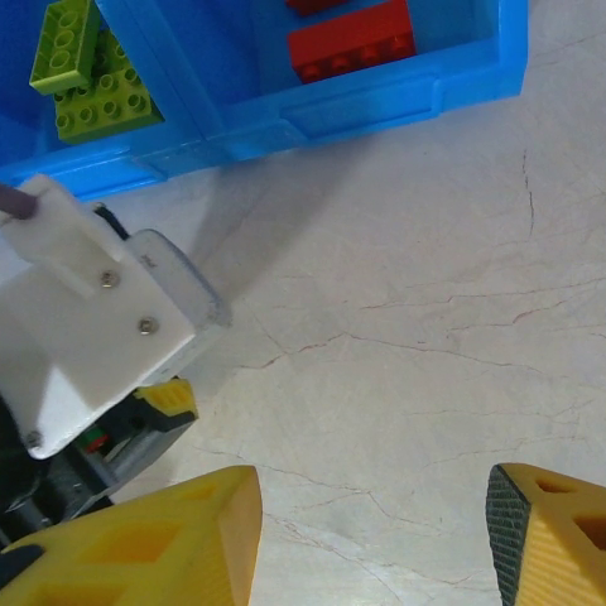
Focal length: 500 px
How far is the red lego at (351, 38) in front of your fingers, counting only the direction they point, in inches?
8.5 inches along the approach axis.

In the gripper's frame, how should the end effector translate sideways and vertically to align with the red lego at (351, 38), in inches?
Shift 0.4 inches to the left and 3.3 inches up.

